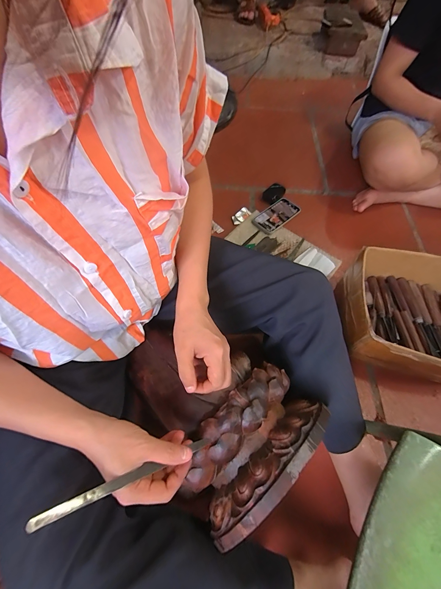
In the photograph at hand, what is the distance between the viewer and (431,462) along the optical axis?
12.05 inches

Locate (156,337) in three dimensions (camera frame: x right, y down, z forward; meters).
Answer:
(-0.103, 0.069, 0.430)

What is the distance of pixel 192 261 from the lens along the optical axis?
373 mm

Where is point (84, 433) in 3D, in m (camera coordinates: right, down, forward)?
(-0.145, 0.147, 0.284)

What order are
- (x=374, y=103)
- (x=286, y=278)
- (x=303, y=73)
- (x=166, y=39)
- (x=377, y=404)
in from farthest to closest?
1. (x=303, y=73)
2. (x=374, y=103)
3. (x=377, y=404)
4. (x=286, y=278)
5. (x=166, y=39)

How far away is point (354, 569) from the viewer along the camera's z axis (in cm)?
26.8

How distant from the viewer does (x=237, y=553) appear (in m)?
0.36

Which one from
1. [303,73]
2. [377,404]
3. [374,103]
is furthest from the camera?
[303,73]

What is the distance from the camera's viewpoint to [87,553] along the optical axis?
268mm

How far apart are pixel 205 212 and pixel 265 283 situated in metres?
0.15

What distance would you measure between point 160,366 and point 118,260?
0.694 ft

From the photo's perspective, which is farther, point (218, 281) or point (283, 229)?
point (283, 229)

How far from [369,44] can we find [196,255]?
5.347 feet

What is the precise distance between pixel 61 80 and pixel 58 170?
0.179 ft

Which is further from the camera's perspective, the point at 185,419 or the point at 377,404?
the point at 377,404

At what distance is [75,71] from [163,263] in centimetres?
19.5

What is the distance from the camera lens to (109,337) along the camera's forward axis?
1.291 feet

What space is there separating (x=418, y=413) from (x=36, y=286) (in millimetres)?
713

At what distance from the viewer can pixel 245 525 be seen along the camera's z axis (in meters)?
0.31

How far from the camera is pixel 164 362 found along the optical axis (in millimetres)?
419

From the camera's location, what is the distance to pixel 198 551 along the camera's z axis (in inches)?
13.21

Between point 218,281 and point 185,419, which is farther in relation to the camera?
point 218,281

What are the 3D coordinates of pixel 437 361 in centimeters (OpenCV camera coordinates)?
(38.7, 11.9, 47.7)
